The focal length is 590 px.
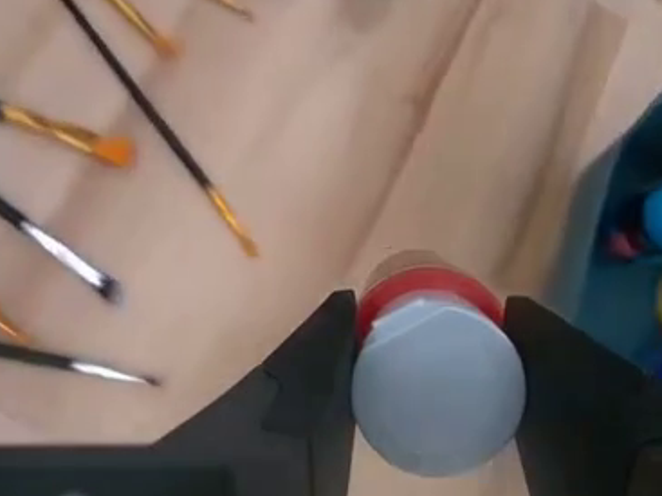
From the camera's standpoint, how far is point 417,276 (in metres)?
0.108

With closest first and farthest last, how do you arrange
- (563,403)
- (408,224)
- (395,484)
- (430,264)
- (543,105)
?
(563,403)
(430,264)
(395,484)
(408,224)
(543,105)

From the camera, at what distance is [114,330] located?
0.920ft

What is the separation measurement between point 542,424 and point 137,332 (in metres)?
0.235

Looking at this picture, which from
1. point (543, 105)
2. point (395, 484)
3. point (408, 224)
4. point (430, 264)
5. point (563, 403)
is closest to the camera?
point (563, 403)

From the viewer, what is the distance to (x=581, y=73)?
34.9cm

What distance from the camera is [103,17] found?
0.307 meters

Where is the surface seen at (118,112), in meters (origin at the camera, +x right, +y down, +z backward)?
(-0.104, -0.066, -0.300)

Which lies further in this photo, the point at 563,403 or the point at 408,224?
the point at 408,224

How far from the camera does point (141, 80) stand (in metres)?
0.304

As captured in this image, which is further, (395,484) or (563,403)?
(395,484)

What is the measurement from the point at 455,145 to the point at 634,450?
286mm

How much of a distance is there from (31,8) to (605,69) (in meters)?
0.323

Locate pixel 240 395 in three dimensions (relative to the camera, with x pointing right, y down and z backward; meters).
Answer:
(-0.010, 0.018, -0.070)

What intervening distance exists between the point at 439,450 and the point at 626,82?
1.132 ft

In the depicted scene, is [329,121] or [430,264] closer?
[430,264]

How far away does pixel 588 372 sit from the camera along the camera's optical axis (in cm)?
7.1

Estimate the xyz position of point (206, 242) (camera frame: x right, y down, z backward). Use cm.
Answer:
(-6.0, -0.2, -29.5)

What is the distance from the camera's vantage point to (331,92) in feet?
1.050

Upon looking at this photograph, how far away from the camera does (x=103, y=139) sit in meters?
0.292

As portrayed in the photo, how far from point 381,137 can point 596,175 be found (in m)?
0.117

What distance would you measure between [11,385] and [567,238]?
281 mm

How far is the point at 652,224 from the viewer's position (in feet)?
0.855
